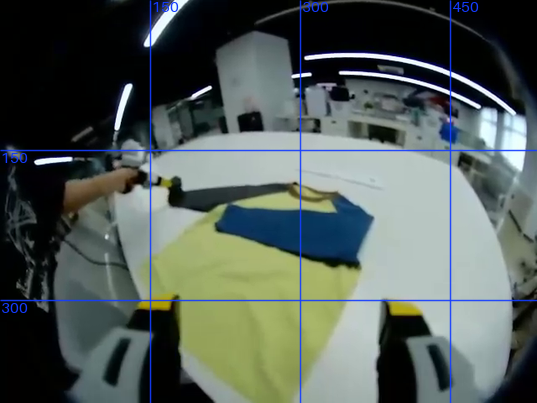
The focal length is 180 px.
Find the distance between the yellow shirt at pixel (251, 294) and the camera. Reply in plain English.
About 23.9 centimetres.
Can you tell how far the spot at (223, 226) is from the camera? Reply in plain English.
Close to 37.2 centimetres.
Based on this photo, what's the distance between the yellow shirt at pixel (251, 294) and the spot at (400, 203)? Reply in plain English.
approx 39.5 centimetres
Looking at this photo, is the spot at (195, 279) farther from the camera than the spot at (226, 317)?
yes
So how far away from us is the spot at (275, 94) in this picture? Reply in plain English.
Depth: 268.1 centimetres.
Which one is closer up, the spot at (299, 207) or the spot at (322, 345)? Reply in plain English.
Should be the spot at (322, 345).
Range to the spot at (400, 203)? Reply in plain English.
Looks like 36.1 centimetres.
